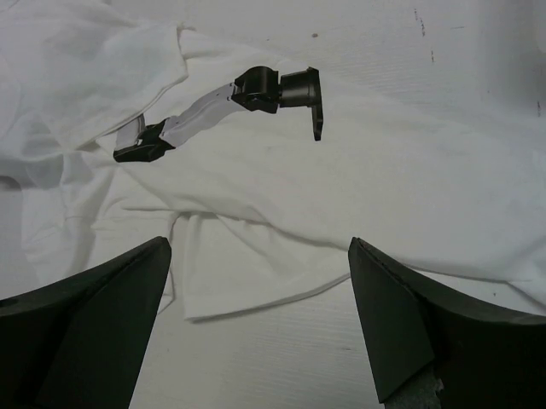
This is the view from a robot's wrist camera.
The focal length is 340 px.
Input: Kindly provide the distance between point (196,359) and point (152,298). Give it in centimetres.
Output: That's roughly 21.2 cm.
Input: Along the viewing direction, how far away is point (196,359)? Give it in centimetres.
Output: Somewhere near 31.1 cm.
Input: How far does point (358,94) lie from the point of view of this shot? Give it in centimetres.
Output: That's 33.6 cm.
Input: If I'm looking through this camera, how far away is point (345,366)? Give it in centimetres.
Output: Roughly 27.3 cm from the viewpoint.
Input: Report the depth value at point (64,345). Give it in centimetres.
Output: Somewhere near 7.5 cm.
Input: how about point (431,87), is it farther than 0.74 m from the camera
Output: No.
